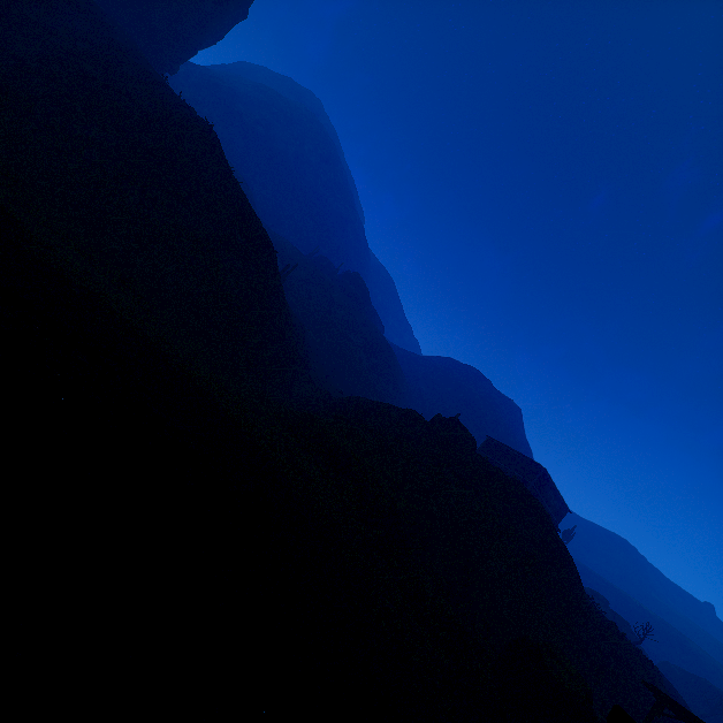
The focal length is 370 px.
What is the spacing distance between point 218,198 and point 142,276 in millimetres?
10327

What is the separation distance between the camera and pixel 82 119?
21.6m

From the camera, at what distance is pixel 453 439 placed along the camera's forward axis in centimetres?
2964

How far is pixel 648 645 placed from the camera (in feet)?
225

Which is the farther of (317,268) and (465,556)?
(317,268)

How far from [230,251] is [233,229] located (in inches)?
77.0

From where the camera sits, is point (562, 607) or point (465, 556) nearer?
point (465, 556)

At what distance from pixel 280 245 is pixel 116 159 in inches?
1739

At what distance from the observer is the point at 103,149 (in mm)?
21509

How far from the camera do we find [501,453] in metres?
43.9

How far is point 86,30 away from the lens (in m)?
29.4

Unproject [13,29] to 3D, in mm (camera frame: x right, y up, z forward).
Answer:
(-22981, 21903, 24508)

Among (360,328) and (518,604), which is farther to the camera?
(360,328)

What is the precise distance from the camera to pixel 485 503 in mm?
23349

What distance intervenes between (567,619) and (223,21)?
72074mm

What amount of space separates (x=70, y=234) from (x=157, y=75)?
2754 centimetres

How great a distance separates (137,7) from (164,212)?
38328 mm

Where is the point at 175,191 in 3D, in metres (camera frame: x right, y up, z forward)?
(-12.14, 11.07, 24.17)

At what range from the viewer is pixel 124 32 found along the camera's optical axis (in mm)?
36540

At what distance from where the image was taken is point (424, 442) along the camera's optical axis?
2677 centimetres

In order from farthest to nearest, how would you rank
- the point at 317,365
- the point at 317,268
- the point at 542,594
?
the point at 317,268 → the point at 317,365 → the point at 542,594

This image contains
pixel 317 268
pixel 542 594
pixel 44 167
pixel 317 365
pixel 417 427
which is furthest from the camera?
pixel 317 268

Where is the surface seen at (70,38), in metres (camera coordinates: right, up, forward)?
(-21.83, 24.24, 27.88)
